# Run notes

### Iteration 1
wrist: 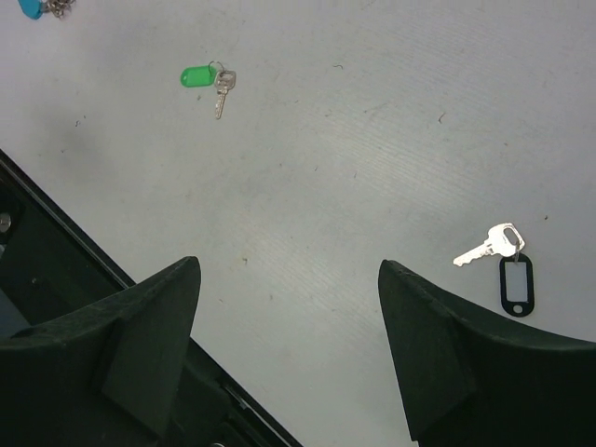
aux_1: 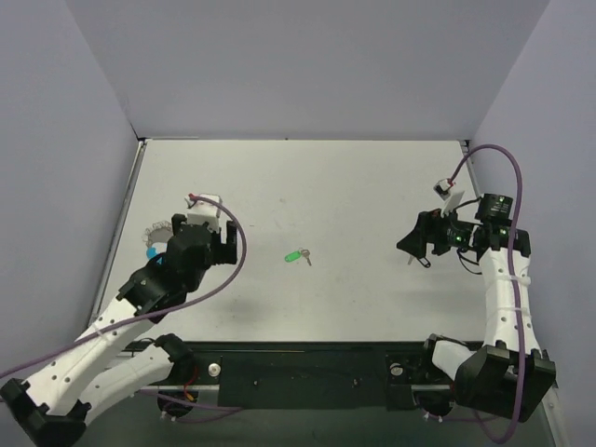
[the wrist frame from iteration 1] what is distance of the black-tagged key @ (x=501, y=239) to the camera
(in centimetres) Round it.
28 centimetres

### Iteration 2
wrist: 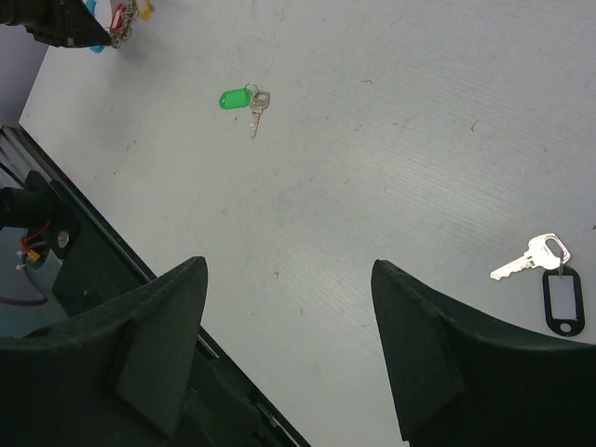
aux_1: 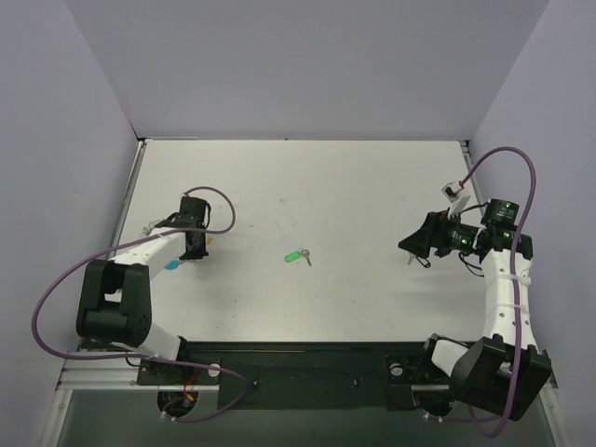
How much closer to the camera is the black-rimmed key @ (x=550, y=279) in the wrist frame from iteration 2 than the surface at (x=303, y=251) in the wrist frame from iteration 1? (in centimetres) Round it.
9 centimetres
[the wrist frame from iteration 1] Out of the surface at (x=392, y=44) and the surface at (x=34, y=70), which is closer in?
the surface at (x=392, y=44)
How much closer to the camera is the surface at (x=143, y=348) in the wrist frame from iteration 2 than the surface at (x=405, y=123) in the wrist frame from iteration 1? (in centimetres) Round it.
23 centimetres
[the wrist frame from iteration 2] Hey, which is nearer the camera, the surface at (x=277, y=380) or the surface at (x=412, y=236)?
the surface at (x=412, y=236)
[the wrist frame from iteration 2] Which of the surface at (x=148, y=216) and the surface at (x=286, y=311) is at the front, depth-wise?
the surface at (x=286, y=311)
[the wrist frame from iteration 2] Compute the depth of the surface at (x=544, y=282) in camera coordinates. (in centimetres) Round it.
26 centimetres
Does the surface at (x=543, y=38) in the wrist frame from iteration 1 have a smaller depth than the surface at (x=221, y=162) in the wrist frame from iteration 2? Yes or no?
yes
